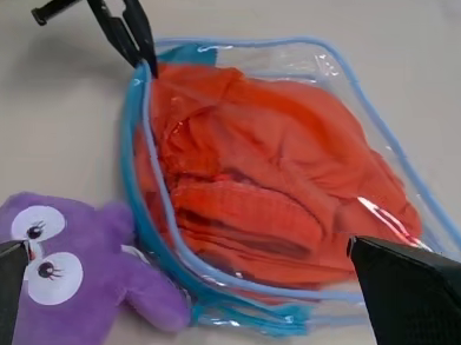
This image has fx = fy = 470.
1. Which object lies further away from the lens, the orange cloth or the purple plush? Answer in JSON.
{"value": "orange cloth"}
2. Looking at the orange cloth, how wide is it, in metres? Answer in JSON.
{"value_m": 0.176}
